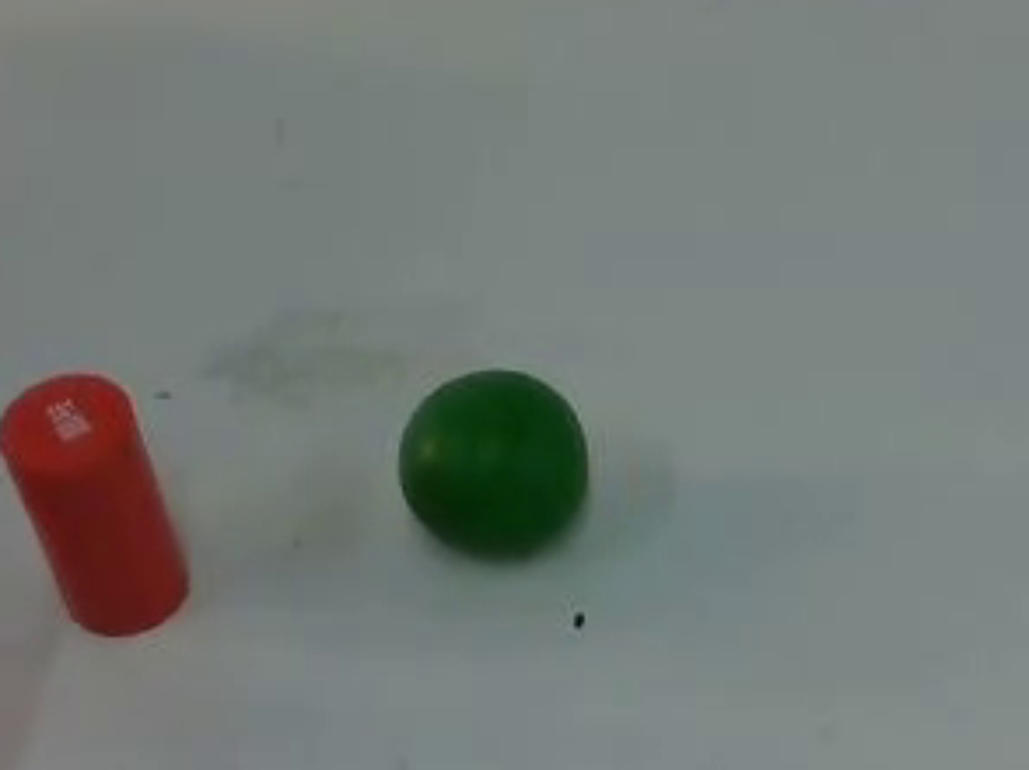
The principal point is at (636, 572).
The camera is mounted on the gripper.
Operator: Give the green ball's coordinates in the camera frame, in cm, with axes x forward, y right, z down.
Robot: [48.2, -3.2, -2.9]
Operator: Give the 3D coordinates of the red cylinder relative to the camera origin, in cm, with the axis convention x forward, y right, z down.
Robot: [45.5, -12.1, -2.9]
